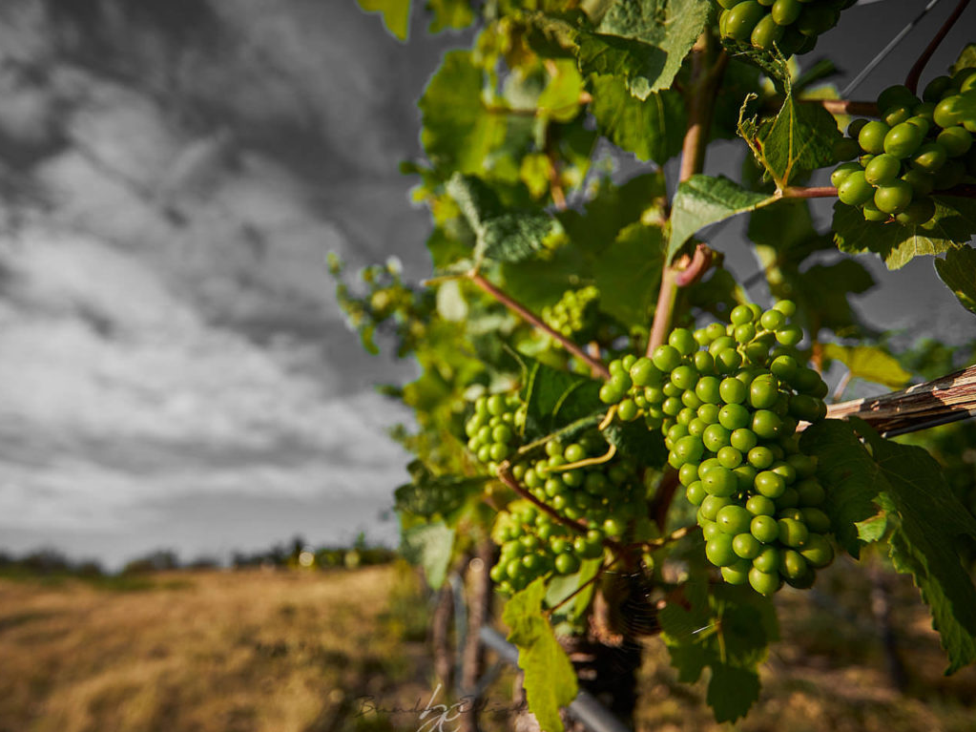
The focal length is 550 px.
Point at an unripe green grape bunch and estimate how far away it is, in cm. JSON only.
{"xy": [738, 442], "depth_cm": 20.5}
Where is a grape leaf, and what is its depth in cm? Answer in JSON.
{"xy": [905, 520], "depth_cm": 20.6}
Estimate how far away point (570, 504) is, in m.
0.306
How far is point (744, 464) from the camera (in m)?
0.210
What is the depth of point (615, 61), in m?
0.264
